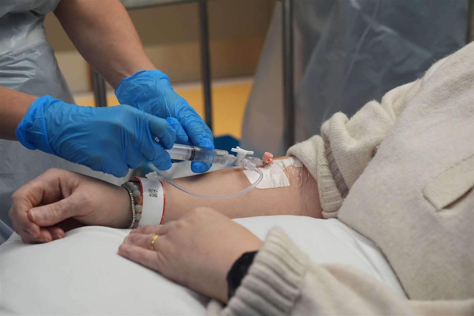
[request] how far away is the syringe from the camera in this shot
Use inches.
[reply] ~29.0 inches
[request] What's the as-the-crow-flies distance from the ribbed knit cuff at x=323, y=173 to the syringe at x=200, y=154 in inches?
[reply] ~5.7 inches
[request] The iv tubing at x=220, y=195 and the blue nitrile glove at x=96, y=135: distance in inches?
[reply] ~6.1 inches
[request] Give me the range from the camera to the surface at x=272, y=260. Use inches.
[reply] ~20.5 inches
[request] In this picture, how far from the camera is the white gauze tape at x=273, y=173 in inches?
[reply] ~29.5 inches
